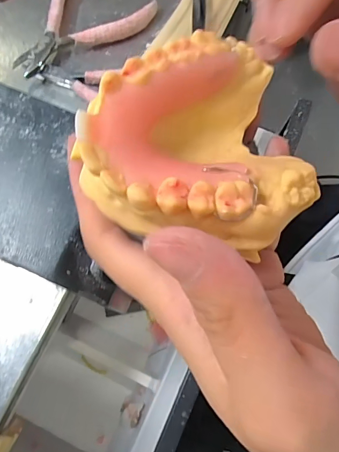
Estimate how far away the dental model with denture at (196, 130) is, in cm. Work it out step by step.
Edge pixels: (79, 174), (317, 174)
Actual span ≈ 7.6 cm
Span in pixels = 317 - 79 = 238 px
Focal length ≈ 370 px
Depth = focal length × actual span / span in pixels = 370 × 7.6 / 238 = 11.8 cm
